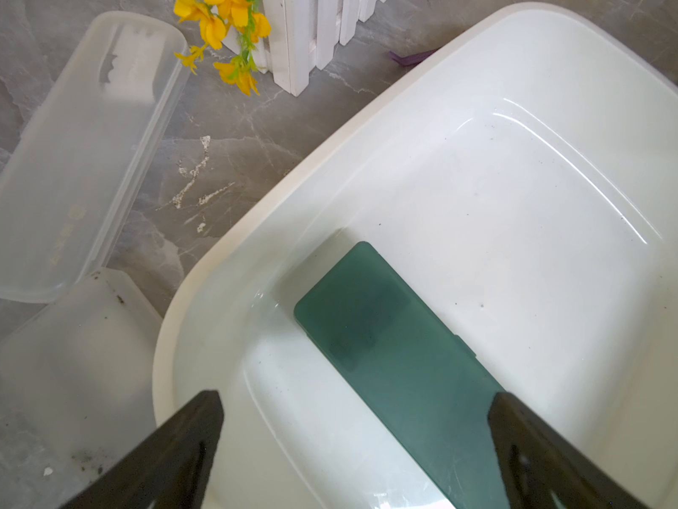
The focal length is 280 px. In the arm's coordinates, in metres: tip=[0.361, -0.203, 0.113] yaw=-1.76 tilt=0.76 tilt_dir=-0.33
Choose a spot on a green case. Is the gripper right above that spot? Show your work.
Green case: at (409, 366)
Spot straight below the gripper: (330, 369)
Error right in the image: about 0.049 m
Error up in the image: about 0.003 m
Image right, in the arm's axes = (cos(yaw), sin(yaw)) = (cos(-1.76), sin(-1.76)) = (-0.188, -0.982)
Image up, in the arm's axes = (-sin(yaw), cos(yaw)) = (0.982, -0.188)
Move = error right * image right + error up * image up = 0.049 * (-0.188, -0.982) + 0.003 * (0.982, -0.188) = (-0.006, -0.049) m
Goal = tip + move = (0.361, -0.203) + (-0.006, -0.049) = (0.355, -0.252) m
Length of the move = sqrt((-0.006)^2 + (-0.049)^2) = 0.049 m
Lined up (within 0.02 m)? 0.049 >= 0.02, so no
